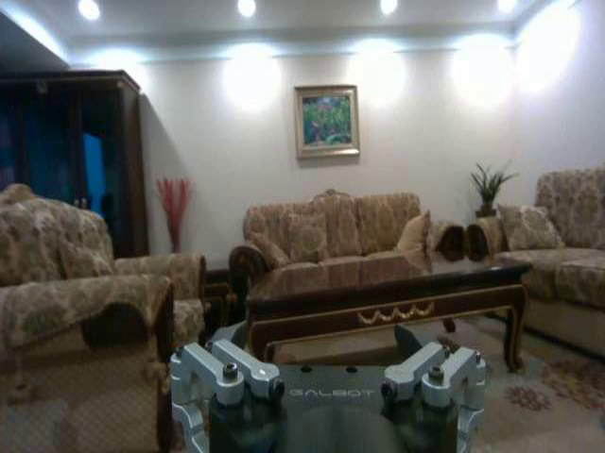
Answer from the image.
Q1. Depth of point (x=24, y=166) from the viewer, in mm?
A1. ~3004 mm

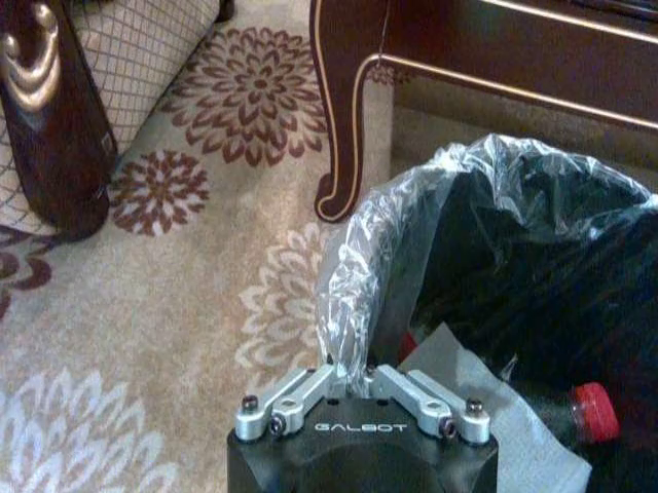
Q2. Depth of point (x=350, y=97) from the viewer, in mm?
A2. ~590 mm

